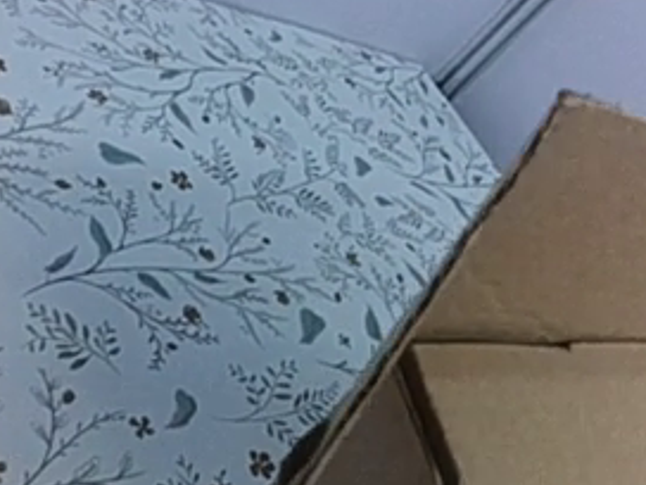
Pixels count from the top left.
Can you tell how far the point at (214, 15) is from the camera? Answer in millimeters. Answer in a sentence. I'd say 710 mm.
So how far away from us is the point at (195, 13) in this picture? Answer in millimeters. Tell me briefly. Looks like 689 mm.
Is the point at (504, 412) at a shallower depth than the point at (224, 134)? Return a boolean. true
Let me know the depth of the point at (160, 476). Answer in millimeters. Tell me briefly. 359 mm from the camera.
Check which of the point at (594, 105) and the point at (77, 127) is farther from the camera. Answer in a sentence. That's the point at (77, 127).
